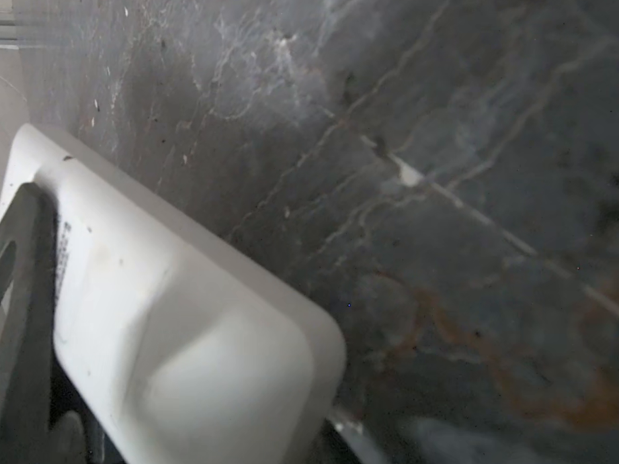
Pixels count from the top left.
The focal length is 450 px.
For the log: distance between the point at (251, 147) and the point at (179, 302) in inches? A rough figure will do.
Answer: 2in
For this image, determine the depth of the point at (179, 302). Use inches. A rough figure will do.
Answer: 4in
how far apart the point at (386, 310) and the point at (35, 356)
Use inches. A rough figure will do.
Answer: 4in
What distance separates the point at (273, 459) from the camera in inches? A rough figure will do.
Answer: 3in
